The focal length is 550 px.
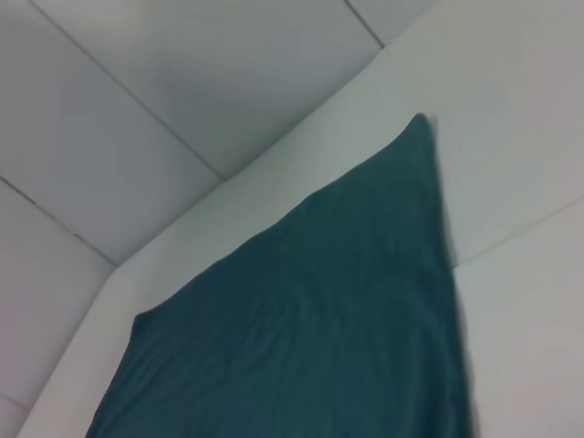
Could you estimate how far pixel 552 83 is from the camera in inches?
19.03

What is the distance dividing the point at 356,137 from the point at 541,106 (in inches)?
11.65

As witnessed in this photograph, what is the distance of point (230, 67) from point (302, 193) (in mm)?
340

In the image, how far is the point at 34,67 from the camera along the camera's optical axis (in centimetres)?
98.9

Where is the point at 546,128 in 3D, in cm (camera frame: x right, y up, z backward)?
(19.8, 7.4, -44.4)

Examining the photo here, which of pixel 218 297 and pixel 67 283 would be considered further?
pixel 67 283

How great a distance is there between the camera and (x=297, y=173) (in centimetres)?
81.5

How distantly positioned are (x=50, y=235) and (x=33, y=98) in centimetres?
31.4

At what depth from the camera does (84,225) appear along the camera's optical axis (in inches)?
48.13

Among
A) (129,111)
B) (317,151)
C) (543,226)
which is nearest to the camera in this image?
(543,226)

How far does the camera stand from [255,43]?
926 millimetres

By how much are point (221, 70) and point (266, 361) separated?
2.000 feet

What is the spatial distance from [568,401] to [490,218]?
0.556 ft

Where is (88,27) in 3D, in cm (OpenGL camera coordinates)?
(-35.0, 32.4, -93.6)

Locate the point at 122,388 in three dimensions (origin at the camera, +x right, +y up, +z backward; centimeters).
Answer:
(-22.2, -21.3, -71.2)

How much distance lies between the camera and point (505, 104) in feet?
1.689

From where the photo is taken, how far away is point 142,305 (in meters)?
0.919

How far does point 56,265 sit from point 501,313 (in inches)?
41.24

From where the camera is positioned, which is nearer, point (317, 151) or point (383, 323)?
point (383, 323)

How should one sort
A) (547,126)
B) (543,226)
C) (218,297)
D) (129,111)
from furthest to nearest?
1. (129,111)
2. (218,297)
3. (547,126)
4. (543,226)

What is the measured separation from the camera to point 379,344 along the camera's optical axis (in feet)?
1.324

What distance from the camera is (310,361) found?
1.480ft
